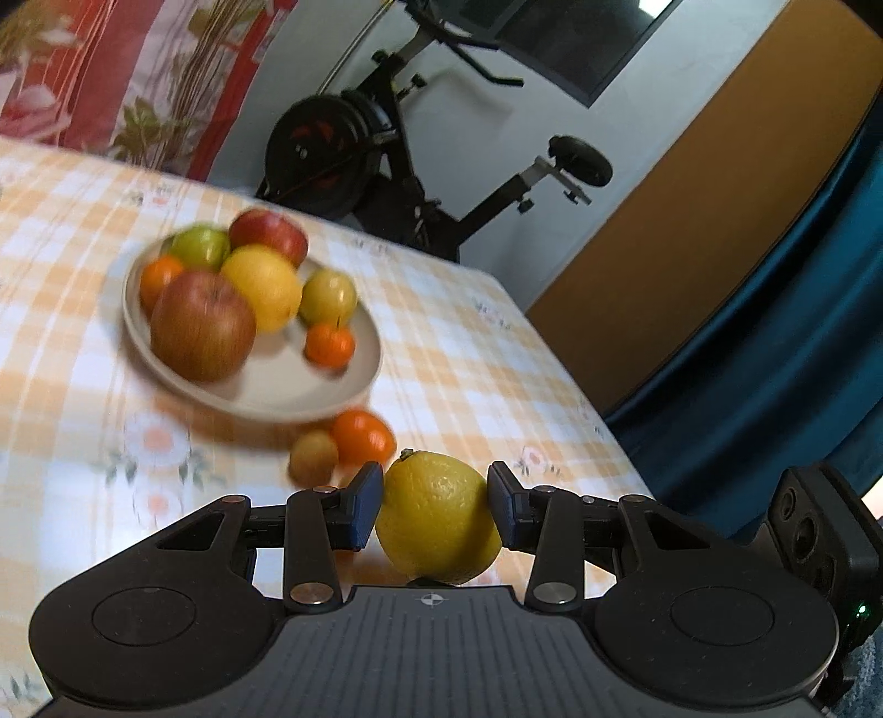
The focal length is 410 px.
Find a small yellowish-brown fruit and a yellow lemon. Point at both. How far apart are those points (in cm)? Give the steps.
Small yellowish-brown fruit: pixel (313, 456), depth: about 21.8 cm
Yellow lemon: pixel (439, 519), depth: about 14.6 cm
Offset in the image plane: about 6.8 cm
Depth offset = 21.8 - 14.6 = 7.2 cm
Straight-line distance = sqrt(offset in the image plane^2 + depth offset^2) = sqrt(6.8^2 + 7.2^2) = 9.9 cm
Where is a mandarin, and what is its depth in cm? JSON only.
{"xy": [365, 437], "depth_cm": 24.0}
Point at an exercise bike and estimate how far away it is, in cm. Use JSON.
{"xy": [387, 155], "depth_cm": 122.1}
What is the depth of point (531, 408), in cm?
44.0
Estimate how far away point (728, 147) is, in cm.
59.8
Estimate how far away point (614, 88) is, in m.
1.06
